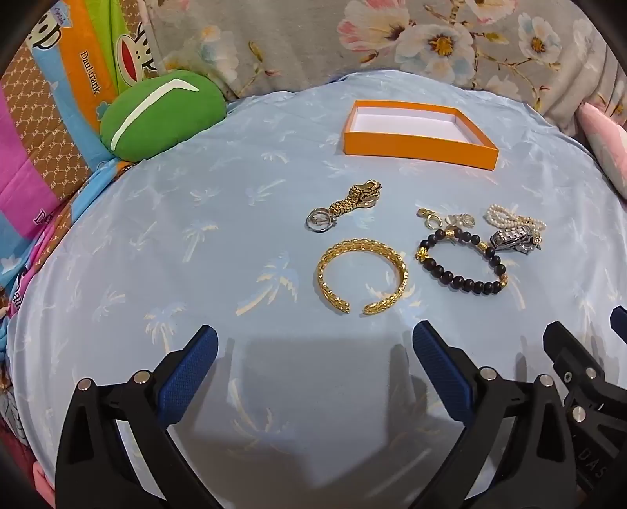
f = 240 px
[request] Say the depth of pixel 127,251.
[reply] 21.2 cm
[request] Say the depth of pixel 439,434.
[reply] 8.3 cm
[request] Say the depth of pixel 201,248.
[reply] 19.9 cm
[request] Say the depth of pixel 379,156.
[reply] 27.8 cm
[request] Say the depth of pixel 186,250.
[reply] 19.9 cm
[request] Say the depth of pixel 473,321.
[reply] 12.2 cm
